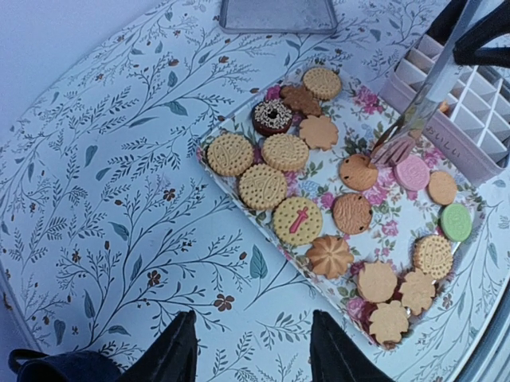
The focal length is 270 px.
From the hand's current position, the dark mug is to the left.
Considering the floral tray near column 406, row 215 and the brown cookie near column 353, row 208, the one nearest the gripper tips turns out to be the brown cookie.
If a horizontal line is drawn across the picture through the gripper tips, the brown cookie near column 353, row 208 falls above it.
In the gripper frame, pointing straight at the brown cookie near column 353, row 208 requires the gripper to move down.
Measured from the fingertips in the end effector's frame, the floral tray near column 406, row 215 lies 0.163 m right, 0.050 m down and 0.157 m forward.
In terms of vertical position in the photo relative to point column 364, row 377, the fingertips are further up.
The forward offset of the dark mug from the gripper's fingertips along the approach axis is 0.021 m.
